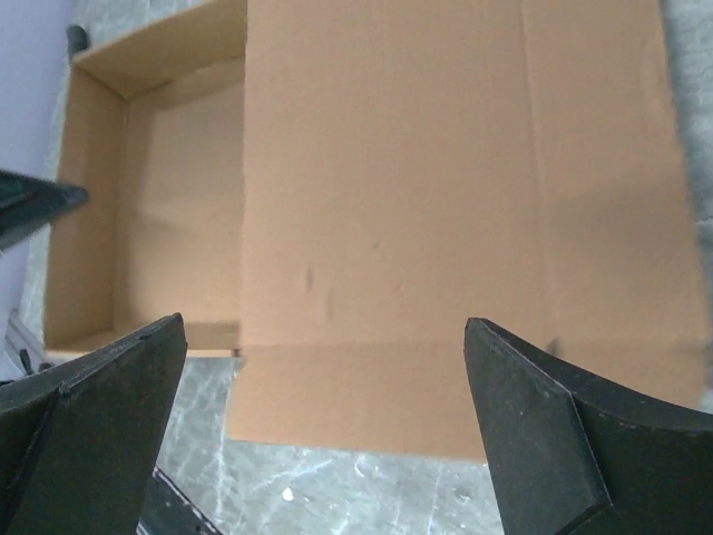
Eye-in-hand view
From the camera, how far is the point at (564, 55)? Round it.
The point at (564, 55) sits about 24 cm away.
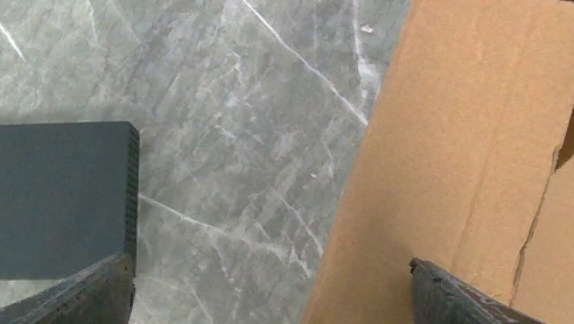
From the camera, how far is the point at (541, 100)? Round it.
The point at (541, 100) sits about 16 cm away.
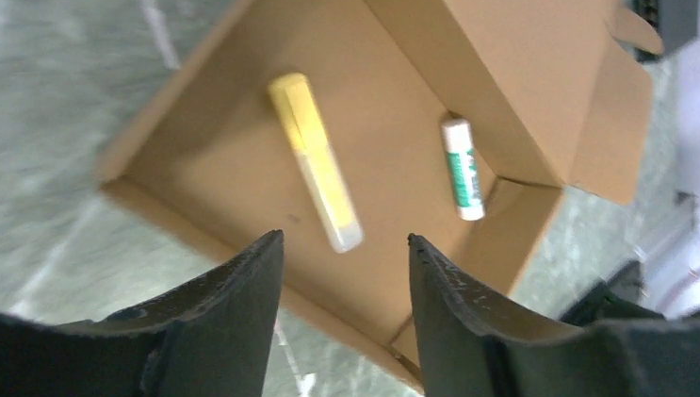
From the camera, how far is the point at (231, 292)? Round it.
The point at (231, 292) sits about 9 cm away.
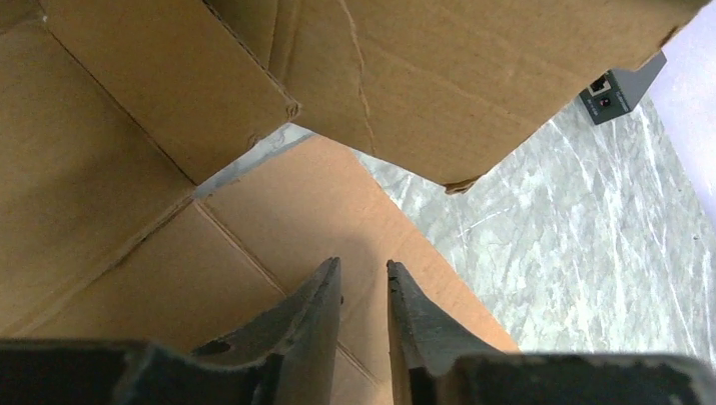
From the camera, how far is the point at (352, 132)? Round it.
The point at (352, 132) sits about 11 cm away.
